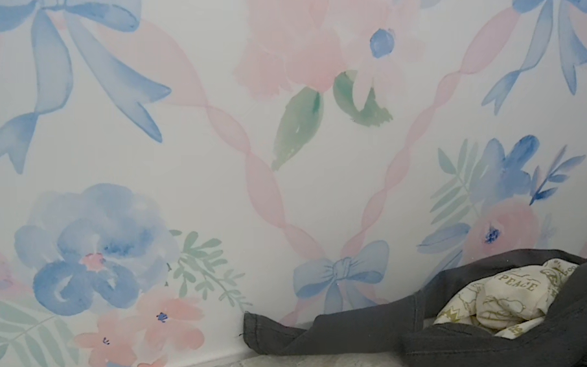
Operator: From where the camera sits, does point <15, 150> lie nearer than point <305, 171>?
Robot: yep
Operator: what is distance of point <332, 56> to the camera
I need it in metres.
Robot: 0.498 metres
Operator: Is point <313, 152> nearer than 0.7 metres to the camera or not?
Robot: yep
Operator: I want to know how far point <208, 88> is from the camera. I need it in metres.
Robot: 0.454 metres
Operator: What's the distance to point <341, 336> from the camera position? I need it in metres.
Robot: 0.514 metres
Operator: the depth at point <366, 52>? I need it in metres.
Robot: 0.513 metres
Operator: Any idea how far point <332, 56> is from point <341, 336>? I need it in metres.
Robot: 0.297 metres
